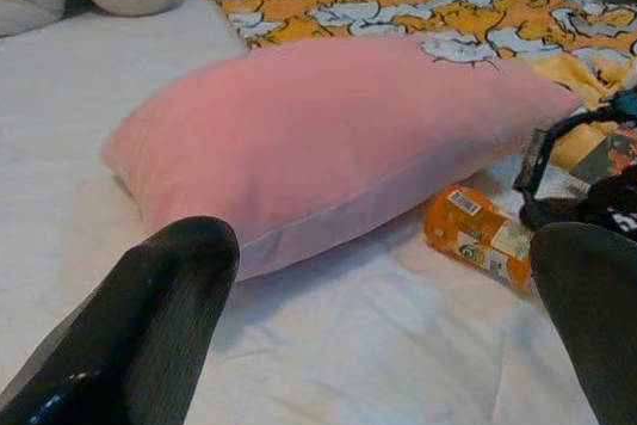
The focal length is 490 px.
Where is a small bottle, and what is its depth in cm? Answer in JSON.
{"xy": [465, 226], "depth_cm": 37.5}
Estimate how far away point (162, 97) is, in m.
0.392
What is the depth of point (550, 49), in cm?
79.7
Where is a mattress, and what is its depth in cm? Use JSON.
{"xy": [376, 359], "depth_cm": 33.0}
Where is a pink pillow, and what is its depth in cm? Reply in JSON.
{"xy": [304, 142], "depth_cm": 34.5}
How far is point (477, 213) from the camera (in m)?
0.375
